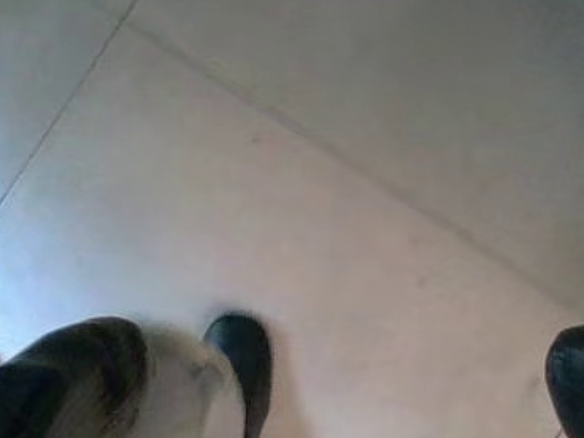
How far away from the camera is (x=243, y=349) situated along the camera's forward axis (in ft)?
1.978

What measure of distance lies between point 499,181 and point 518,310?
125mm

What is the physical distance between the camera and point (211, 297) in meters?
0.631

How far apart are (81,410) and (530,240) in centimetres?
59.4

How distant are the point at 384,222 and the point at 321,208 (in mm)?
63

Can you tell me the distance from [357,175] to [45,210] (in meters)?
0.316

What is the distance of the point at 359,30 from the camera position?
647 mm

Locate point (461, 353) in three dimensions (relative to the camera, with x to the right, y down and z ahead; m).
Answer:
(0.163, 0.129, 0.606)

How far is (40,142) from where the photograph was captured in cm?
66.3

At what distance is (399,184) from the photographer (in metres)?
0.628

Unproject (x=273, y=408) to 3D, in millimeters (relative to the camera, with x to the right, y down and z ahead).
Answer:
(-18, 187, 620)

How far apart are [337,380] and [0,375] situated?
0.561 metres

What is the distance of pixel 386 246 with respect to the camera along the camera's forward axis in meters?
0.623

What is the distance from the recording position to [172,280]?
63.6cm

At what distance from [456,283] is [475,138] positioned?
142 mm

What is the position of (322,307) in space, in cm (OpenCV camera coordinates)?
(3.1, 8.7, 62.2)

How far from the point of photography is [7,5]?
68.1 cm

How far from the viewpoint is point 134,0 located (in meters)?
0.669
